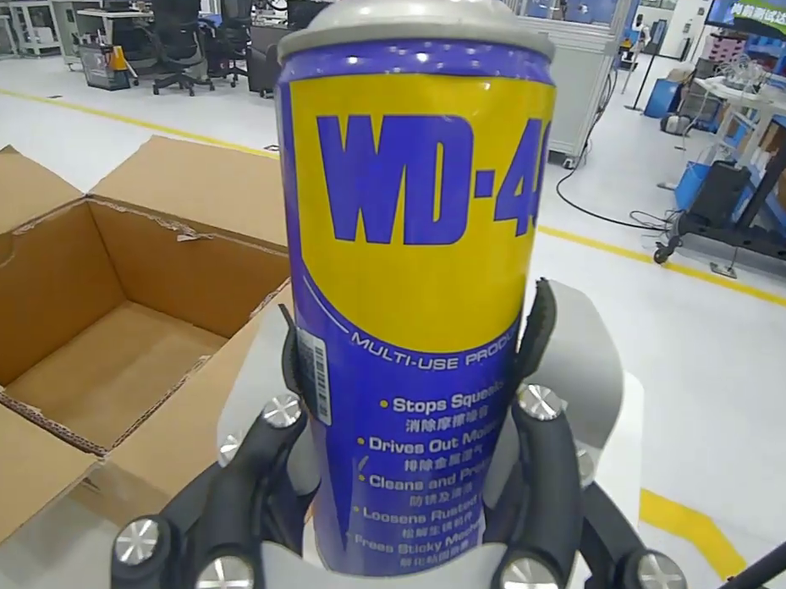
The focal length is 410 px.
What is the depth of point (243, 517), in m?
0.068
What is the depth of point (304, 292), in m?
0.094
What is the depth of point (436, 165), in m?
0.072
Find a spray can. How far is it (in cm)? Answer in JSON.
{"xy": [414, 94], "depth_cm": 6.7}
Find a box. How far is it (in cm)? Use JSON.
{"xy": [54, 339], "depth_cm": 46.5}
